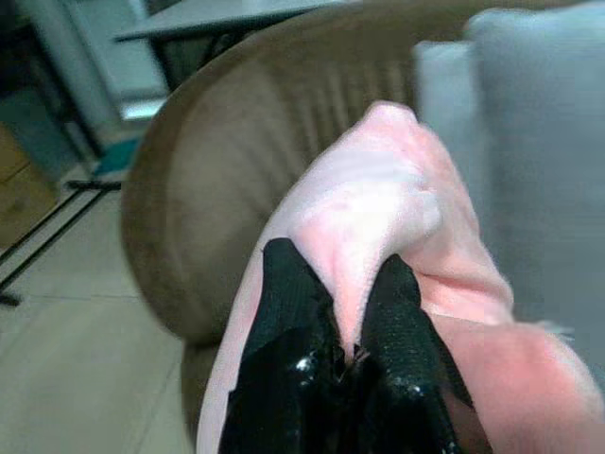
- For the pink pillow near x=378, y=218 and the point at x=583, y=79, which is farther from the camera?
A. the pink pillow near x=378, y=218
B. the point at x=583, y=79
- B
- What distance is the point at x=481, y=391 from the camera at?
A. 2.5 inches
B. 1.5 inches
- A
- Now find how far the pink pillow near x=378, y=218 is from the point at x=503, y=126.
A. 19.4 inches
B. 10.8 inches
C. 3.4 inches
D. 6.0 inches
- B
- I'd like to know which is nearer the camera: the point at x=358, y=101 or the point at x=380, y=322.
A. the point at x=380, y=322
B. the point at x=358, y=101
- A
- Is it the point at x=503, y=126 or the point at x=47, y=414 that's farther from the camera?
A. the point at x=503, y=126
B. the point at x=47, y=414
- B
